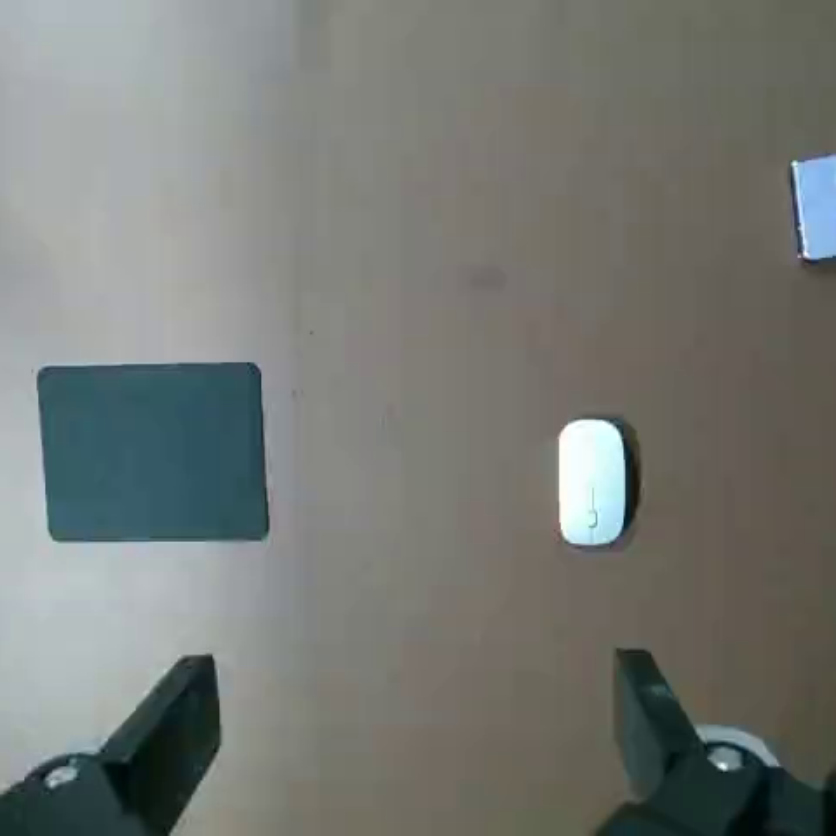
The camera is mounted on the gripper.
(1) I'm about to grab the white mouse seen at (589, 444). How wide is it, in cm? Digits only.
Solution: 5.8
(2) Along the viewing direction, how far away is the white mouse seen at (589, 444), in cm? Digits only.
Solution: 59.8
